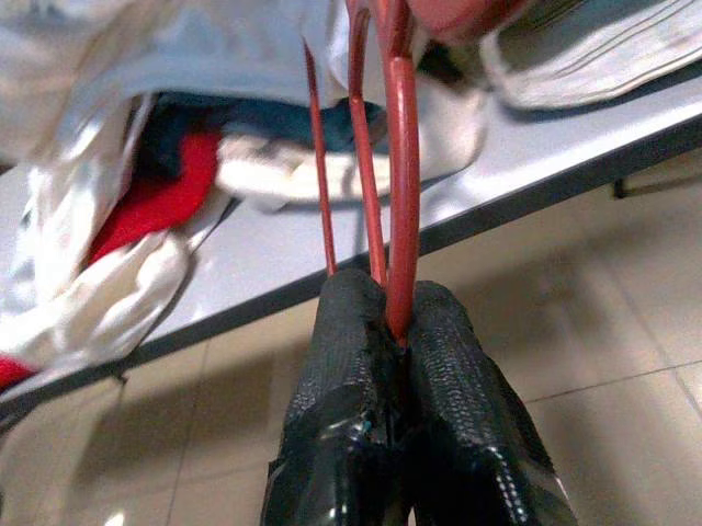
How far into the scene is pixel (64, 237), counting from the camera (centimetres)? 26.7 centimetres.
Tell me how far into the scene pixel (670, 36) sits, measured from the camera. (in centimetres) 16.8 centimetres.
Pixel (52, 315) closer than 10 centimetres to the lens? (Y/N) N.
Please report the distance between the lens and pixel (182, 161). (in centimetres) 28.3 centimetres.
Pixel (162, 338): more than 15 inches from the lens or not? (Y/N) N.
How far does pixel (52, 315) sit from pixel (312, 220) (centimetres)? 13.7 centimetres.
